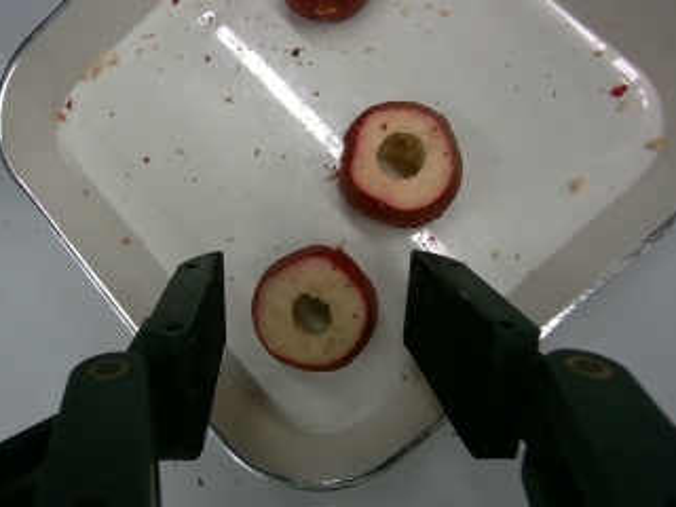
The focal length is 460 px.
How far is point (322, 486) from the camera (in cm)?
10.6
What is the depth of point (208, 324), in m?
0.084
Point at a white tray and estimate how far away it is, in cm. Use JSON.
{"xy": [178, 106], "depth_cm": 13.9}
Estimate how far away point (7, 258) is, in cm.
14.7
